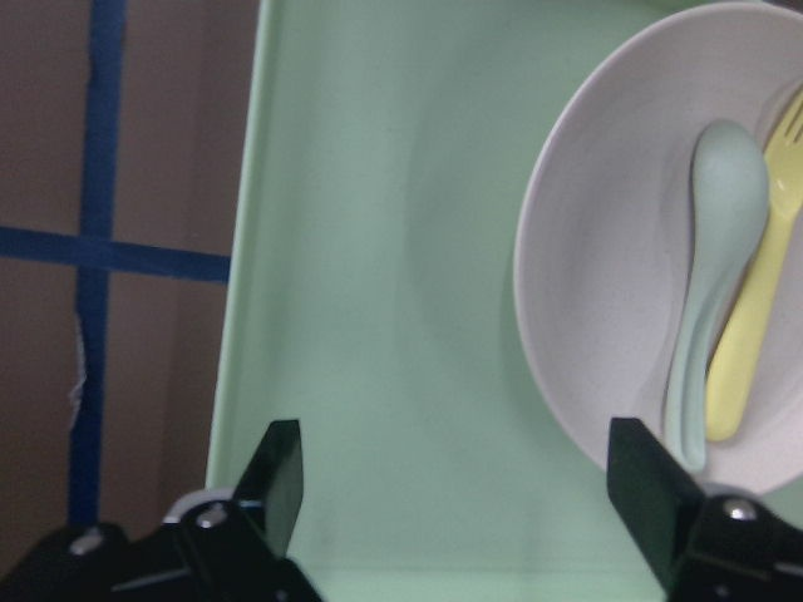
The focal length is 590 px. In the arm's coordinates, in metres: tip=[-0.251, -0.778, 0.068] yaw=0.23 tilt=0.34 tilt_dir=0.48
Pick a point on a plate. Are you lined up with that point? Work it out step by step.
Plate: at (606, 228)
Spot straight below the gripper: (391, 383)
Gap right in the picture ~ 0.081 m
Gap up in the picture ~ 0.056 m
Picture right, in the arm's axes = (cos(yaw), sin(yaw)) = (cos(0.23), sin(0.23)) = (0.974, 0.228)
Picture up, in the arm's axes = (-sin(yaw), cos(yaw)) = (-0.228, 0.974)
Move = gap right * picture right + gap up * picture up = 0.081 * (0.974, 0.228) + 0.056 * (-0.228, 0.974) = (0.066, 0.073) m
New position = tip + move = (-0.251, -0.778) + (0.066, 0.073) = (-0.185, -0.705) m
Length of the move = sqrt(0.066**2 + 0.073**2) = 0.098 m
Lined up (within 0.02 m)? 0.098 >= 0.02, so no
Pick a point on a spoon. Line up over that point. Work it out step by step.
Spoon: at (729, 169)
Spot straight below the gripper: (391, 383)
Gap right in the picture ~ 0.124 m
Gap up in the picture ~ 0.078 m
Picture right, in the arm's axes = (cos(yaw), sin(yaw)) = (cos(0.23), sin(0.23)) = (0.974, 0.228)
Picture up, in the arm's axes = (-sin(yaw), cos(yaw)) = (-0.228, 0.974)
Move = gap right * picture right + gap up * picture up = 0.124 * (0.974, 0.228) + 0.078 * (-0.228, 0.974) = (0.103, 0.104) m
New position = tip + move = (-0.251, -0.778) + (0.103, 0.104) = (-0.148, -0.674) m
Length of the move = sqrt(0.103**2 + 0.104**2) = 0.146 m
Lined up before moving (within 0.02 m)? 0.146 >= 0.02, so no
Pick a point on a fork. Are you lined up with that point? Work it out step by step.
Fork: at (732, 370)
Spot straight below the gripper: (391, 383)
Gap right in the picture ~ 0.137 m
Gap up in the picture ~ -0.002 m
Picture right, in the arm's axes = (cos(yaw), sin(yaw)) = (cos(0.23), sin(0.23)) = (0.974, 0.228)
Picture up, in the arm's axes = (-sin(yaw), cos(yaw)) = (-0.228, 0.974)
Move = gap right * picture right + gap up * picture up = 0.137 * (0.974, 0.228) + (-0.002) * (-0.228, 0.974) = (0.134, 0.029) m
New position = tip + move = (-0.251, -0.778) + (0.134, 0.029) = (-0.117, -0.749) m
Length of the move = sqrt(0.134**2 + 0.029**2) = 0.137 m
Lined up (within 0.02 m)? 0.137 >= 0.02, so no
